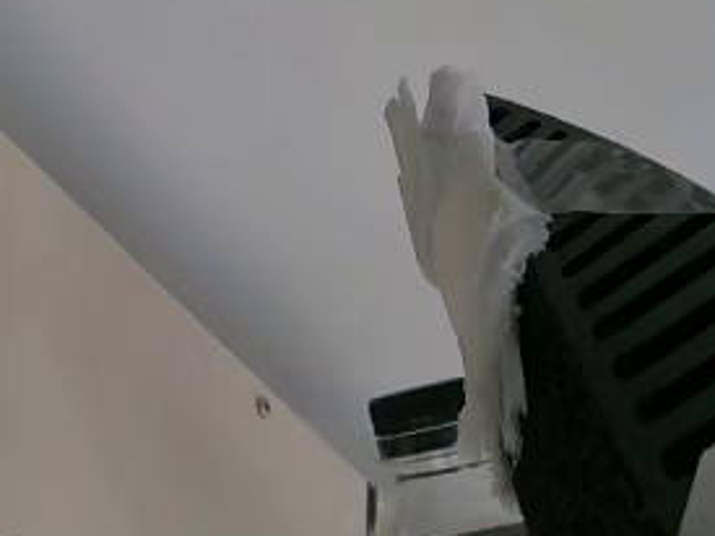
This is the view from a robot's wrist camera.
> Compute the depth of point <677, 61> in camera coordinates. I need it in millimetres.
I'd say 556 mm.
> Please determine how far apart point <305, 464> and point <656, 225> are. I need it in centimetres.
It comes to 69 cm.
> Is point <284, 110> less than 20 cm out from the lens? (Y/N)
N
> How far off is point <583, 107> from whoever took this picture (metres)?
The camera is 0.58 m from point <583, 107>.
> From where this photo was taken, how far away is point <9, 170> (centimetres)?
It's roughly 55 cm from the lens.
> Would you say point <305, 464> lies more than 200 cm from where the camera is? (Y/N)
N
